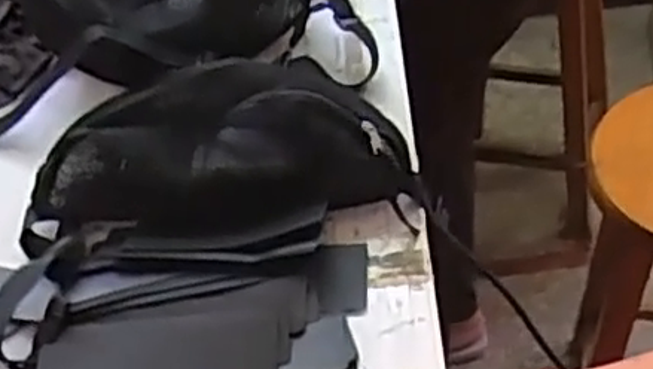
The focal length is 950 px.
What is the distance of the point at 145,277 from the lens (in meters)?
0.69

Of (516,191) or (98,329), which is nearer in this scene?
(98,329)

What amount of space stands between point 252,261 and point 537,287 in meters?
1.05

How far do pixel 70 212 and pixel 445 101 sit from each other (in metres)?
0.92

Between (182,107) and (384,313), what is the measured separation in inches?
8.86

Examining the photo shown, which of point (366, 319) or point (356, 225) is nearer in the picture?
point (366, 319)

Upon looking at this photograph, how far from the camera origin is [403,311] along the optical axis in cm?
66.4

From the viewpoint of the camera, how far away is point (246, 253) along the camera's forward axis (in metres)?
0.69

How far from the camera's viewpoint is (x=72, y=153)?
0.74 m

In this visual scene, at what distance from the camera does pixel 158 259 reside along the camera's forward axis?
0.70 meters

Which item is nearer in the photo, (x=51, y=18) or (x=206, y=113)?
(x=206, y=113)

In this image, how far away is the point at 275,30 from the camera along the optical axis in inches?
35.83

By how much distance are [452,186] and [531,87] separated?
0.36 m

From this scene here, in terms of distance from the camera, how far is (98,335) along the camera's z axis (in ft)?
2.20

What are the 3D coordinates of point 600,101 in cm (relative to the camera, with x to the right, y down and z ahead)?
(52.6, -16.0, 179.4)

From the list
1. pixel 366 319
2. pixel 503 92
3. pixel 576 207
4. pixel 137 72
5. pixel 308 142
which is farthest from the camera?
pixel 503 92

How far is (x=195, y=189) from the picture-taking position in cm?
75.6

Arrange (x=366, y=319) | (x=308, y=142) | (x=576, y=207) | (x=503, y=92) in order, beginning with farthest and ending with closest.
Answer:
(x=503, y=92)
(x=576, y=207)
(x=308, y=142)
(x=366, y=319)

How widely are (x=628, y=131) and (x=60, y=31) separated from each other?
620 millimetres

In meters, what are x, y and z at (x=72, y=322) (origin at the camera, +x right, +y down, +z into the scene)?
(-0.172, 0.095, 0.675)

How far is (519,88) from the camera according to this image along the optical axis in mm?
1910

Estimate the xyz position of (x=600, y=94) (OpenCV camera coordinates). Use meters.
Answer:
(0.520, -0.172, 1.774)

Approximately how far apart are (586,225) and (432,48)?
43.5cm
